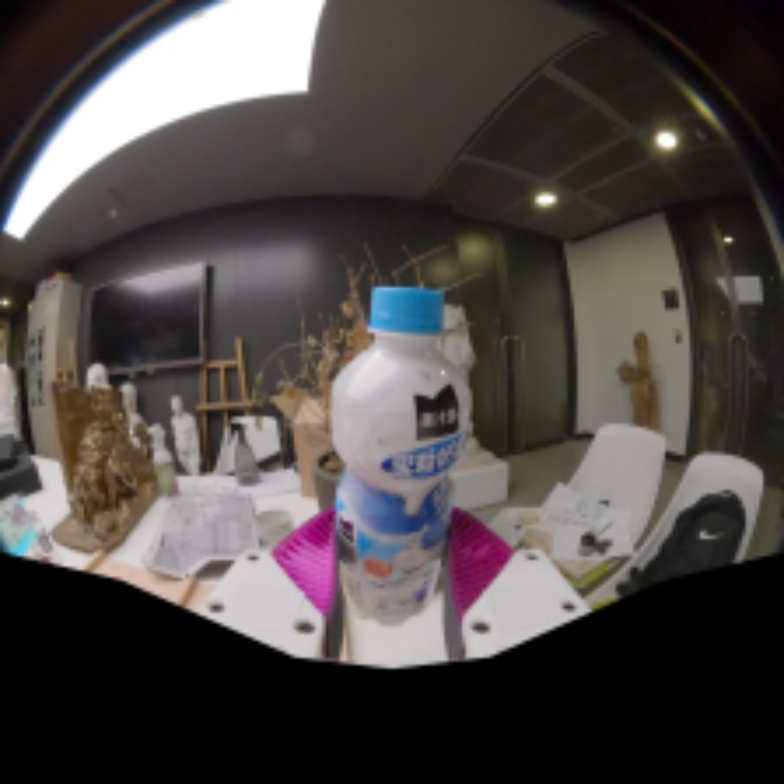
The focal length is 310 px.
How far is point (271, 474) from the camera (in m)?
0.981
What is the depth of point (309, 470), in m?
0.799
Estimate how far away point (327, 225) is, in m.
2.431
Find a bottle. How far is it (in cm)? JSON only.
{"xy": [400, 411], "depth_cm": 9.3}
